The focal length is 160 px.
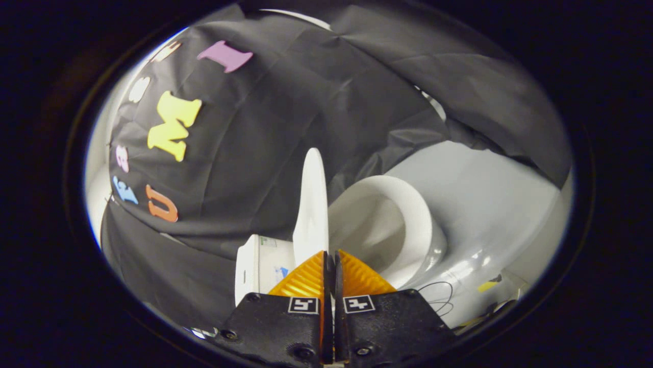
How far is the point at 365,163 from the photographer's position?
1.043 meters

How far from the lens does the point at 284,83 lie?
0.629 metres

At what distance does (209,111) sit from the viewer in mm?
556

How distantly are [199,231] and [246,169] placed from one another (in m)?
0.773

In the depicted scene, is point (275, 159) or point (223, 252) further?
point (223, 252)

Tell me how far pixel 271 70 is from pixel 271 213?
1037 mm

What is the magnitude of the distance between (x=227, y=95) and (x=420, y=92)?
0.970 meters

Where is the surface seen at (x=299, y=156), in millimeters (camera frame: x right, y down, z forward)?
(-181, -198, 921)

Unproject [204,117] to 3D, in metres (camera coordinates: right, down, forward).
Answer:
(-0.636, -0.397, 0.562)

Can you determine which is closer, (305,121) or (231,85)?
(231,85)

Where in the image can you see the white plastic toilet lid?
[312, 204]

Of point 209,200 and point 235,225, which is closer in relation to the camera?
point 209,200

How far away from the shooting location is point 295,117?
2.544ft

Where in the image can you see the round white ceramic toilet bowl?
[402, 224]

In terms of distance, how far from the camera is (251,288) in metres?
0.346

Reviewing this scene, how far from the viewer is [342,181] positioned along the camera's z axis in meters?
1.106

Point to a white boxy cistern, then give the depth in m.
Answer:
[257,265], 0.428 m

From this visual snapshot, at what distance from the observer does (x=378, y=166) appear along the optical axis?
1.017m

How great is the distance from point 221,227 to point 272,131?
0.900 m

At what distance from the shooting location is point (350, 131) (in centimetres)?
87.7
